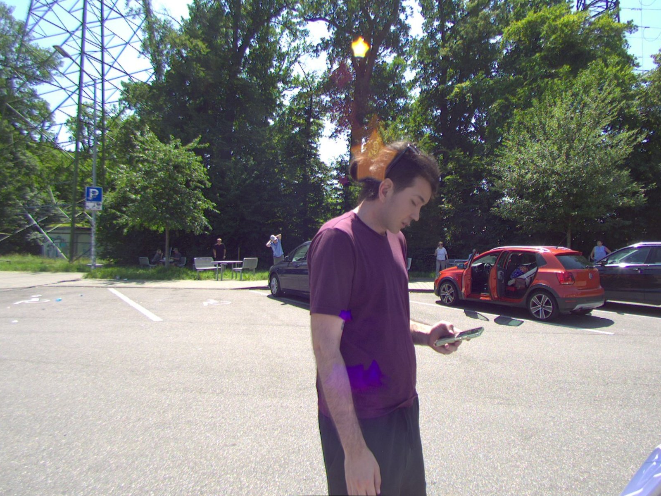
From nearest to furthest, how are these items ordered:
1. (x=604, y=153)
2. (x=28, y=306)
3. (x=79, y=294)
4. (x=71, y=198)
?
1. (x=28, y=306)
2. (x=79, y=294)
3. (x=604, y=153)
4. (x=71, y=198)

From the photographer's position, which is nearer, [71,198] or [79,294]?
[79,294]

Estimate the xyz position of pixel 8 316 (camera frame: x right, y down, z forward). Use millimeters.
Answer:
(-6448, 1316, 8437)

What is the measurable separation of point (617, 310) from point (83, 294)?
13769 millimetres

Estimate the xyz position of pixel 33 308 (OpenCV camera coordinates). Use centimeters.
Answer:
(-665, 130, 941)

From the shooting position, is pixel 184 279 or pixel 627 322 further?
pixel 184 279

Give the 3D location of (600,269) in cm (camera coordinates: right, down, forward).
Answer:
(561, 43, 837)

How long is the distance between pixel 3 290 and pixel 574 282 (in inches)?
615

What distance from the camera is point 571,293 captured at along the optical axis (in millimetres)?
7796

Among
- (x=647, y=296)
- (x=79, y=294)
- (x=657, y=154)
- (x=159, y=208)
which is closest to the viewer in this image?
(x=647, y=296)

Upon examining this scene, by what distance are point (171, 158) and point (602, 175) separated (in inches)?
675

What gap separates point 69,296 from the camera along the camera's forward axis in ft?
37.6

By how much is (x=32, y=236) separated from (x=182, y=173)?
3758 centimetres

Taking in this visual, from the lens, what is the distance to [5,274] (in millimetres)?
18270

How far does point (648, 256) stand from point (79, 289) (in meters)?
15.7

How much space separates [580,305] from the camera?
7797 mm

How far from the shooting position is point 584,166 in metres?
15.6

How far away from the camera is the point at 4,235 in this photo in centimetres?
4439

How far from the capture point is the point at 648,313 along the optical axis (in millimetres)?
8876

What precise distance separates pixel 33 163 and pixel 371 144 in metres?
57.7

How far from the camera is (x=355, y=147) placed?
1.43 metres

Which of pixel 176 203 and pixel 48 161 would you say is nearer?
pixel 176 203

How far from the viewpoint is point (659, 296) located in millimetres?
8866
